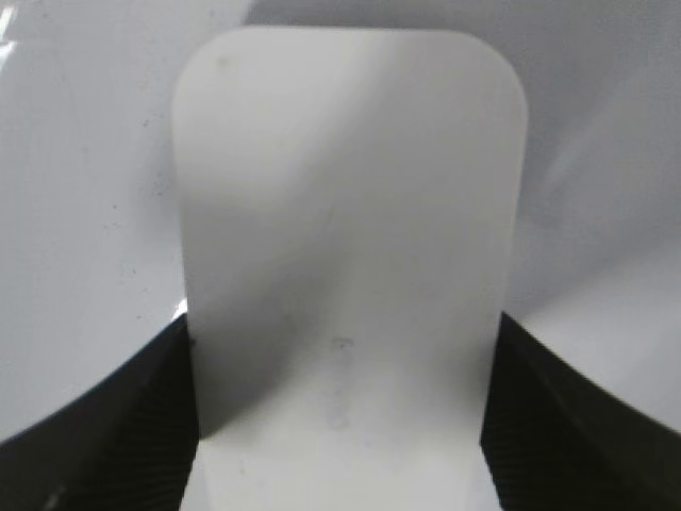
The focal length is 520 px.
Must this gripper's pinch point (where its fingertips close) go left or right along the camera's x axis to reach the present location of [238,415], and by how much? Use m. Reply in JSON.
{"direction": "left", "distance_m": 0.021}

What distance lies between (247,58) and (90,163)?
6.8cm

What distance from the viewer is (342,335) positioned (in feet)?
0.349

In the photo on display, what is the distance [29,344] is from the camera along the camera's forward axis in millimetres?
162

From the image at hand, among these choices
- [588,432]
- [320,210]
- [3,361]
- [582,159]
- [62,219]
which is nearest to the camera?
[588,432]

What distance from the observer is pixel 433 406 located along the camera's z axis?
0.367 feet

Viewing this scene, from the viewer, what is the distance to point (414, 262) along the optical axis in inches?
3.96

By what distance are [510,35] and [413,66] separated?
0.037 metres

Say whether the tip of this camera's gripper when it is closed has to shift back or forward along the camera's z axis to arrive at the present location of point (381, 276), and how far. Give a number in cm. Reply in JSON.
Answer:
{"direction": "back", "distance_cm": 1.9}

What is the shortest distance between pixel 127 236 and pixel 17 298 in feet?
0.142

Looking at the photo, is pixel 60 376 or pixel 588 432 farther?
pixel 60 376

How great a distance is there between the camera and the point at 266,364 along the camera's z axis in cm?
10.8

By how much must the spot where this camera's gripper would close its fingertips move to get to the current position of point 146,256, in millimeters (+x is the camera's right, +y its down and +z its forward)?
(-53, -20, 24)

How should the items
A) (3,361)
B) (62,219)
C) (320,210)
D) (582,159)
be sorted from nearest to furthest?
(320,210)
(582,159)
(62,219)
(3,361)

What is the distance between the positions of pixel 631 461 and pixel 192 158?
8.1cm

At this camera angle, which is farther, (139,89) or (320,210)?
(139,89)

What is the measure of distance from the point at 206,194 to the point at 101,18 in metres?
0.056

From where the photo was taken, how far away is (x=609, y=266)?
133 mm

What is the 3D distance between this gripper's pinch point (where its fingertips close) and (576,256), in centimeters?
6.4

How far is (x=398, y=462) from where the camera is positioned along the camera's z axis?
0.118 metres

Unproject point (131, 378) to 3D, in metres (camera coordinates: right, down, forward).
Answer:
(-0.035, 0.024, 0.088)

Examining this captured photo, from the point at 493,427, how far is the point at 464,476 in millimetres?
23

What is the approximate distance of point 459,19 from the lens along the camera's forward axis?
11.3cm

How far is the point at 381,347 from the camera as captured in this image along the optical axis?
0.107m

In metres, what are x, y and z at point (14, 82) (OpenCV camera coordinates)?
(-0.080, -0.037, 0.128)

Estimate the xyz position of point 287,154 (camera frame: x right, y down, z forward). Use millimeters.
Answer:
(-10, -15, 94)

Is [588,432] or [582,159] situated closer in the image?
[588,432]
